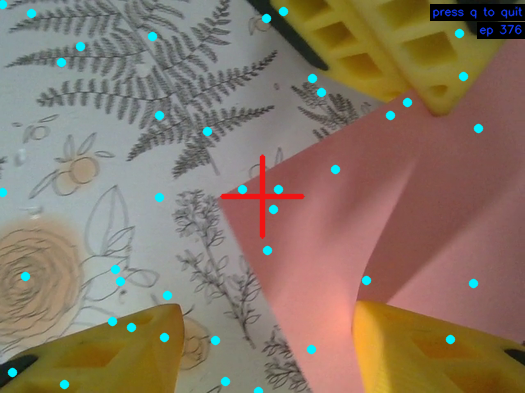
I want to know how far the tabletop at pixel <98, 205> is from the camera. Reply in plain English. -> The tabletop at pixel <98, 205> sits about 11.7 cm away.
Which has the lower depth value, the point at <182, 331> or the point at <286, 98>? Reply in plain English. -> The point at <182, 331> is closer.
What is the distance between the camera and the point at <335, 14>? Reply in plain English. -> The camera is 7.2 cm from the point at <335, 14>.
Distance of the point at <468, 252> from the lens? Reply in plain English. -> Roughly 10.4 cm.
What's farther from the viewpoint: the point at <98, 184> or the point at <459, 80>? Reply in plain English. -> Probably the point at <98, 184>.
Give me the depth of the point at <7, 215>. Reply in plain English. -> Somewhere near 11.4 cm.
